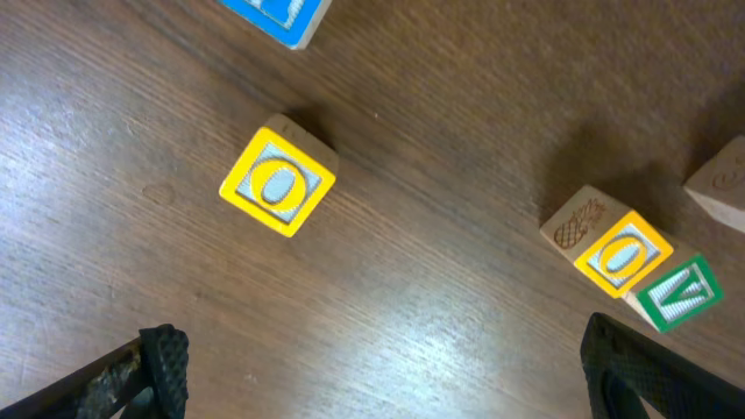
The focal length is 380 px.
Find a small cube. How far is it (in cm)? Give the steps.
Position in the image: (679, 290)
Endpoints: (647, 321), (703, 257)
Span in the image = √((703 - 647)² + (321 - 257)²) = 85 px
Real span ≈ 3.5 cm
Distance = focal length · real span / span in the image = 380 · 3.5 / 85 = 15.6 cm
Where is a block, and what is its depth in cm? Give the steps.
Position in the image: (281, 179)
Endpoints: (245, 151), (319, 200)
Span in the image = √((319 - 245)² + (200 - 151)²) = 89 px
Real span ≈ 3.0 cm
Distance = focal length · real span / span in the image = 380 · 3.0 / 89 = 12.8 cm
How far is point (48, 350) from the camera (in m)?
0.191
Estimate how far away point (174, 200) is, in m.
0.163
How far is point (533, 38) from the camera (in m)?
0.145
